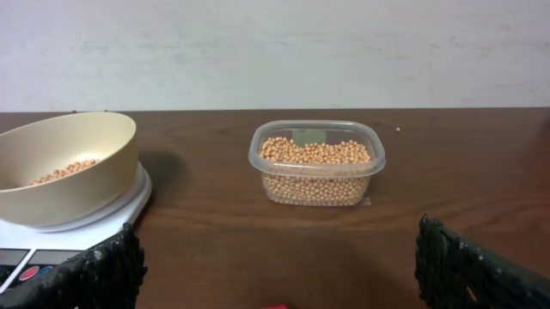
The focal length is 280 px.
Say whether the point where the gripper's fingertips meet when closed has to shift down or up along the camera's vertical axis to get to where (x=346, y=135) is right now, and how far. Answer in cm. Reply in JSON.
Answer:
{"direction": "up", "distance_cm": 6.0}

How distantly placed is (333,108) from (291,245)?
1.271 ft

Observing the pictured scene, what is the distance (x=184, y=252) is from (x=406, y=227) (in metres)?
0.248

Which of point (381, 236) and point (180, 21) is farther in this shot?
point (180, 21)

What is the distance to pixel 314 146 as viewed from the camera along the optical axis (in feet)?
1.279

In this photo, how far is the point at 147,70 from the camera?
0.590 m

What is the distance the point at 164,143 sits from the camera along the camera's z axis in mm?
505

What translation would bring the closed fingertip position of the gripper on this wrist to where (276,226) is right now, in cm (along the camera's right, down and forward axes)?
(0.5, 5.1, 23.0)

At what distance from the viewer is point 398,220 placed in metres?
0.325

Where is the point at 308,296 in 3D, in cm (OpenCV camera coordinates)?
(3.2, 13.0, 25.2)

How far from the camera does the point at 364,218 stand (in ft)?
1.085

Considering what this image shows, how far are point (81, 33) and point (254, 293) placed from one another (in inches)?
23.72

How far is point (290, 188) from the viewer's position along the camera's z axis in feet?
1.083

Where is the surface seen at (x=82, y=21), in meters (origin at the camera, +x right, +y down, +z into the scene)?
(-0.374, -0.260, 0.543)

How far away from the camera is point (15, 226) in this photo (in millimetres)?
307

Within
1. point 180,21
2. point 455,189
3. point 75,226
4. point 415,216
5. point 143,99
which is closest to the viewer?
point 75,226

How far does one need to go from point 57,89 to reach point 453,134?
82.3cm

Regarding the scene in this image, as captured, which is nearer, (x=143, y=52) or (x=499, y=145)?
(x=499, y=145)

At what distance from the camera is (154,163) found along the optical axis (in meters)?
0.449

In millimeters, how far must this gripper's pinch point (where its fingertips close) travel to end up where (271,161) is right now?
216

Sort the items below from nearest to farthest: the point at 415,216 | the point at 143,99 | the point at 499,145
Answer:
the point at 415,216
the point at 499,145
the point at 143,99

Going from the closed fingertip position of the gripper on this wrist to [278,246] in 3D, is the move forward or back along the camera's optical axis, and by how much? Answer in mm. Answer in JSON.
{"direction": "forward", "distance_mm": 205}

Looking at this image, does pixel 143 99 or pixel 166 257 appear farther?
pixel 143 99

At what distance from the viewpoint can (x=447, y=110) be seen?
585 mm

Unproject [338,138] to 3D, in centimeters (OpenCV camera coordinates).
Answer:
(9.3, -2.0, 39.3)

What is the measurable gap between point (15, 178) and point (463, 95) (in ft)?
2.545

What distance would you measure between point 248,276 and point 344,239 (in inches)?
4.33
